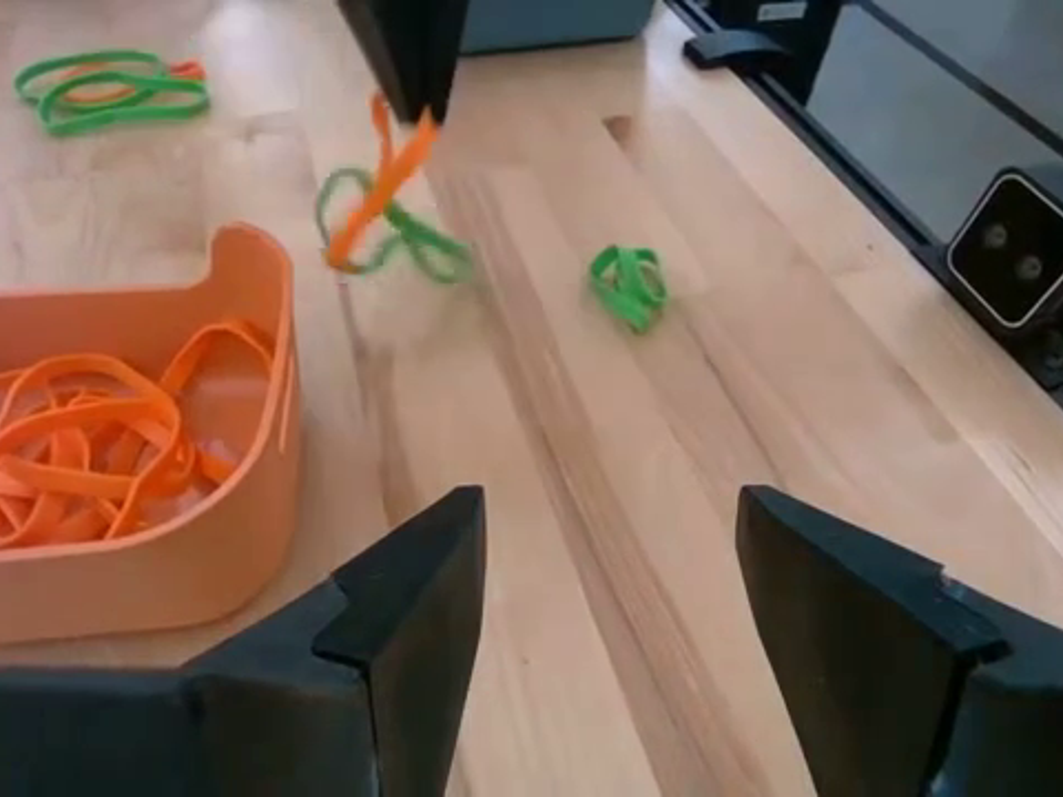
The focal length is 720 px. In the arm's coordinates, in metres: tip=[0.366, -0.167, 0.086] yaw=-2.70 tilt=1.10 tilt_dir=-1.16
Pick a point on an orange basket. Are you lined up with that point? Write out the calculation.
Orange basket: at (167, 576)
Going straight down, the gripper lands at: (569, 732)
Offset right in the image ≈ -0.090 m
Offset up in the image ≈ 0.016 m
Image right, in the arm's axes = (cos(yaw), sin(yaw)) = (cos(-2.70), sin(-2.70)) = (-0.904, -0.427)
Image up, in the arm's axes = (-sin(yaw), cos(yaw)) = (0.427, -0.904)
Move = offset right × image right + offset up × image up = -0.090 × (-0.904, -0.427) + 0.016 × (0.427, -0.904) = (0.088, 0.024) m
Target = tip + move = (0.366, -0.167) + (0.088, 0.024) = (0.454, -0.143) m
Length of the move = √(0.088² + 0.024²) = 0.091 m
Lined up (within 0.02 m)? 0.091 ≥ 0.02, so no
